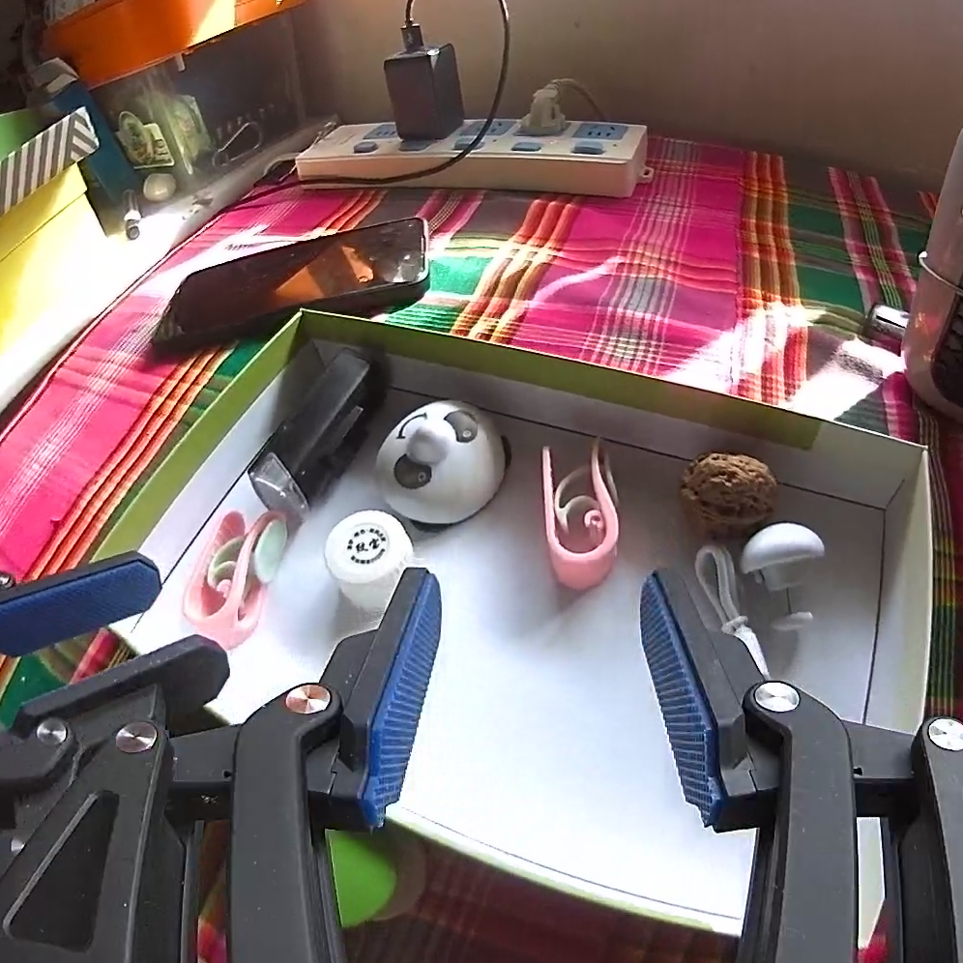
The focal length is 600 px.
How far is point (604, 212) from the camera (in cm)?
33.4
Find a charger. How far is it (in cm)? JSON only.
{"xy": [423, 95], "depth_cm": 35.1}
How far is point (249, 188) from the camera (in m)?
0.439
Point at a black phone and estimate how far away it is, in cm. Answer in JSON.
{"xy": [301, 280], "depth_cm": 29.1}
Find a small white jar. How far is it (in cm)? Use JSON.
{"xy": [368, 558], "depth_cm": 16.9}
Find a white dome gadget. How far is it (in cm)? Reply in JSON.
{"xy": [441, 461], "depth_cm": 18.9}
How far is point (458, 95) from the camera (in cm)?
37.7
